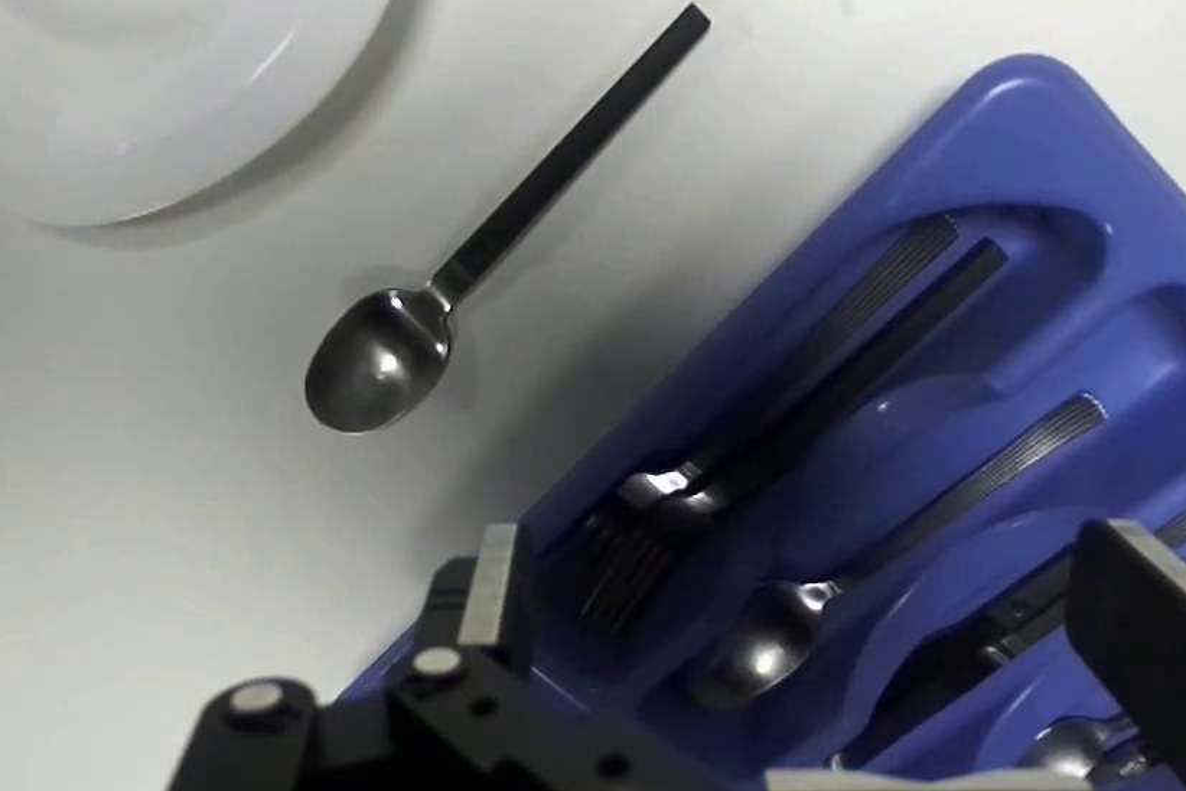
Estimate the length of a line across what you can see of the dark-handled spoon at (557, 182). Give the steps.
True size: about 18.5 cm
Edge pixels: (319, 421), (700, 40)
Size in the image = sqrt((700 - 319)^2 + (421 - 40)^2) = 539 px
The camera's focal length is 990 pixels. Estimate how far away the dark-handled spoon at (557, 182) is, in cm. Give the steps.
Depth = focal length * true size / size in the image = 990 * 18.5 / 539 = 34.0 cm
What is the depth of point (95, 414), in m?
0.392
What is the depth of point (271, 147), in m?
0.340
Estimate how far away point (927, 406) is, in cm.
33.5
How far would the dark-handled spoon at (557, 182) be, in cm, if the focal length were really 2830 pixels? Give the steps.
Depth = focal length * true size / size in the image = 2830 * 18.5 / 539 = 97.1 cm
